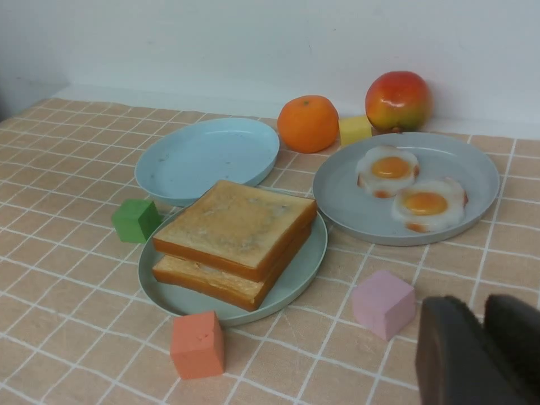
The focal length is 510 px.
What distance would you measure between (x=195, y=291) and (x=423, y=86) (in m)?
0.358

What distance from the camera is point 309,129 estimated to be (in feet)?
2.054

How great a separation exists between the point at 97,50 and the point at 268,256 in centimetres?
64.7

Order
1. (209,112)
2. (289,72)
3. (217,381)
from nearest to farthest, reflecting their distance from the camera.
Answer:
(217,381) → (289,72) → (209,112)

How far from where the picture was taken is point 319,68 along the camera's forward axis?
712 mm

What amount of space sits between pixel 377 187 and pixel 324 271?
13.0 cm

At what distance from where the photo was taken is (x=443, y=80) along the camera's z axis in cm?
63.4

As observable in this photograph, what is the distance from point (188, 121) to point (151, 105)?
4.60 inches

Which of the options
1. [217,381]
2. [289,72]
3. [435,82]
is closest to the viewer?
[217,381]

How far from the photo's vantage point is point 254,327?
1.449 feet

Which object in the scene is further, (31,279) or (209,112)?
(209,112)

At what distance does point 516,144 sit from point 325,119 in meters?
0.220

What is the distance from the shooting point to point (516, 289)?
1.386 feet

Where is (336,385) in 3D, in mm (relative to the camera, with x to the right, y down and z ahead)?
(50, 137, 381)

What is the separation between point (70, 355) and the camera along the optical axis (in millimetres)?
455

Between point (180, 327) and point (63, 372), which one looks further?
point (63, 372)

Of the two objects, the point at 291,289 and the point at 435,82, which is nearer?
the point at 291,289

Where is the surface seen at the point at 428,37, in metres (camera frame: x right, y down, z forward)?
(0.188, -0.196, 0.613)

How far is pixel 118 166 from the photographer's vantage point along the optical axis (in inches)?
28.66

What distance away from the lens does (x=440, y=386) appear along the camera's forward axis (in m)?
0.082

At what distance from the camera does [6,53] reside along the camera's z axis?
1064 mm

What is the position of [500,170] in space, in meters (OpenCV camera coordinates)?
(0.248, -0.034, 0.554)

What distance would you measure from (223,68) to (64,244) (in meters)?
0.368
